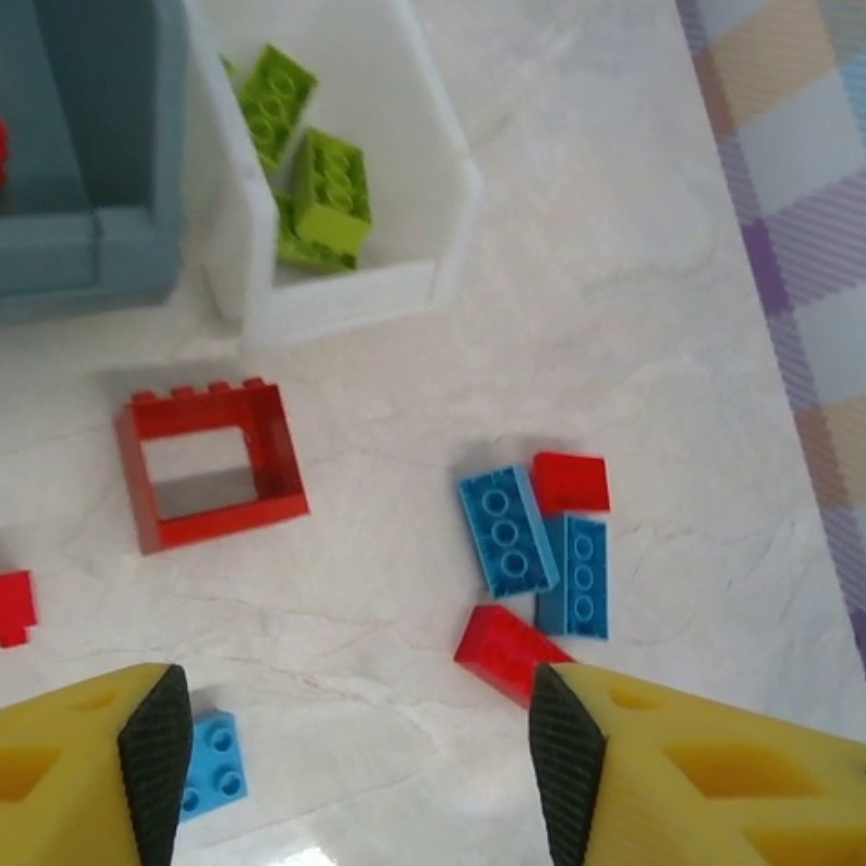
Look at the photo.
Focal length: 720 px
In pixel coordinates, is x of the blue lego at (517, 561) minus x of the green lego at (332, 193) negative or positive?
positive

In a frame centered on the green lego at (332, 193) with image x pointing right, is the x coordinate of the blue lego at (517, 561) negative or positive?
positive

